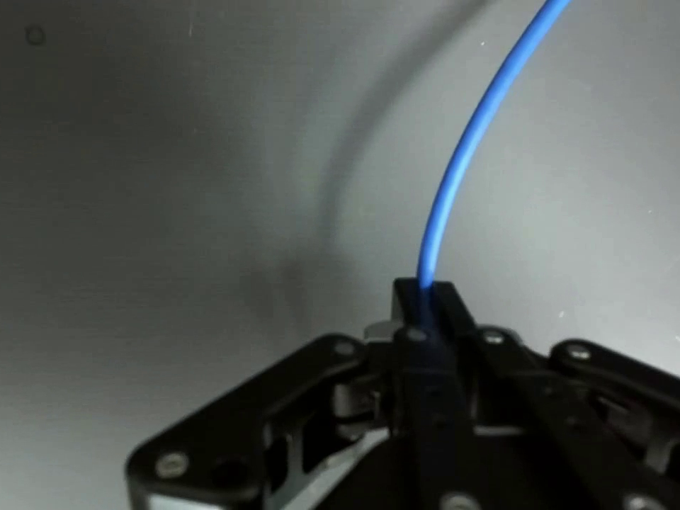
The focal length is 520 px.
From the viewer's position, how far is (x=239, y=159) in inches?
8.26

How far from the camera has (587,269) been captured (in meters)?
0.24

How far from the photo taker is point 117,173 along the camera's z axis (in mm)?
206

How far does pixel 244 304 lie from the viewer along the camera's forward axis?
0.23 m

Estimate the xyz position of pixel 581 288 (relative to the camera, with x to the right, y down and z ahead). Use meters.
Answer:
(0.114, 0.016, 0.246)

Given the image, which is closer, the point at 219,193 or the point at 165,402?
the point at 219,193

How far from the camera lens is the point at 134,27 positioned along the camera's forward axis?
192mm

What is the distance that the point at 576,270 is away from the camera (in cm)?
24.3

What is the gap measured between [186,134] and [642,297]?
0.728 feet

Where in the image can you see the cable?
(477, 120)

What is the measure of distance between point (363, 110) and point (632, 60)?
0.378 ft

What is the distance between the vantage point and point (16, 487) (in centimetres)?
23.6

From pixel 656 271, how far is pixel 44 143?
27.4 centimetres

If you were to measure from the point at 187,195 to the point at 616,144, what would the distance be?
7.29 inches

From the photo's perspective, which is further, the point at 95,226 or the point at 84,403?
the point at 84,403

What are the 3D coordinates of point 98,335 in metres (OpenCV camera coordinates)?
(-0.104, 0.035, 0.222)

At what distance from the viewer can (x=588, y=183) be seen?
23.2cm

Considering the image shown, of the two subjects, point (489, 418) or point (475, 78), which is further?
point (475, 78)
